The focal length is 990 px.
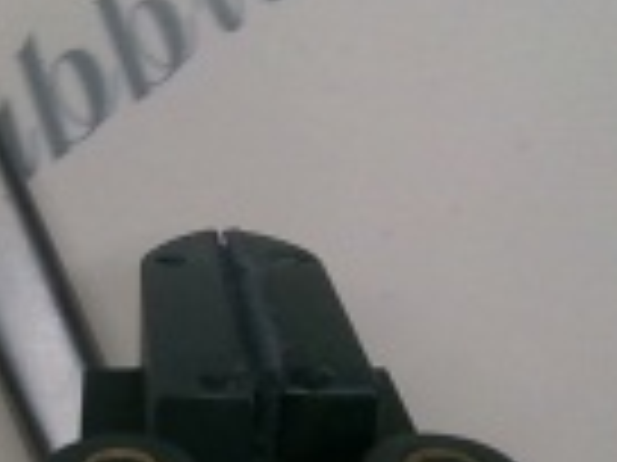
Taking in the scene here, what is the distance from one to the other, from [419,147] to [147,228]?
0.120ft

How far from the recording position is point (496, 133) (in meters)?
0.134

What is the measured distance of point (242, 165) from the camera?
0.415ft

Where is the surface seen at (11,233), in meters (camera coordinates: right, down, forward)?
(-0.035, 0.000, 0.113)

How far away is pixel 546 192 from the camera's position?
0.432ft

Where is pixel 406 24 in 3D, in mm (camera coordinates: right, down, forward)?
(12, -28, 140)

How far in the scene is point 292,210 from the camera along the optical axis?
0.125 meters

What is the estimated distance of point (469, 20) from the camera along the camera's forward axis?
0.464ft

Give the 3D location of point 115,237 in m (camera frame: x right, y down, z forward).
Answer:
(-0.024, 0.001, 0.119)

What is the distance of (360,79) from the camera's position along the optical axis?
13.5 centimetres

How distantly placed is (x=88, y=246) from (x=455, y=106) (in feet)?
0.169

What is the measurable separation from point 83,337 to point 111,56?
0.046 m

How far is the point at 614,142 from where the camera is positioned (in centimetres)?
13.7

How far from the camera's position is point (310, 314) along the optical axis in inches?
3.57

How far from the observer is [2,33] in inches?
5.08
